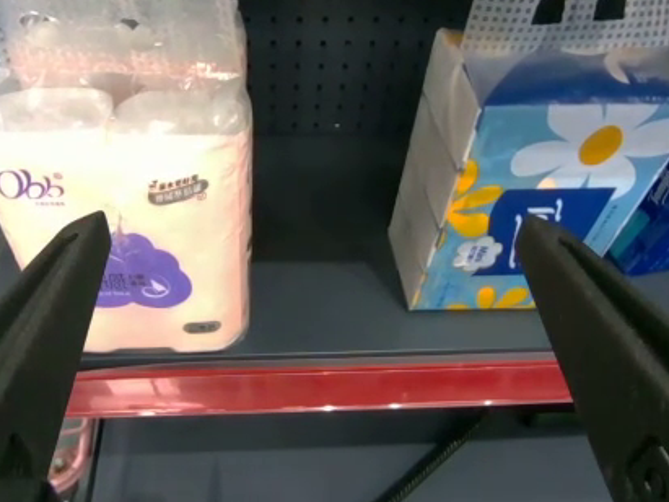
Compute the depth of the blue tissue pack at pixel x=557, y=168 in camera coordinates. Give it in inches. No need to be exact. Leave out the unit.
13
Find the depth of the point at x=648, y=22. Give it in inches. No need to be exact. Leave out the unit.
13
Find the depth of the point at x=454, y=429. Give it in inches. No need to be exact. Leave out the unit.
34
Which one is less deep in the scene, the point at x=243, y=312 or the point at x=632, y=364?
point at x=632, y=364
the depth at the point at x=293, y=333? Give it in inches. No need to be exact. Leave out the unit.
16
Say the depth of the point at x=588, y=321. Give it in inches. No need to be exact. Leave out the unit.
4
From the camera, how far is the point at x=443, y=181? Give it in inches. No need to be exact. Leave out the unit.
14
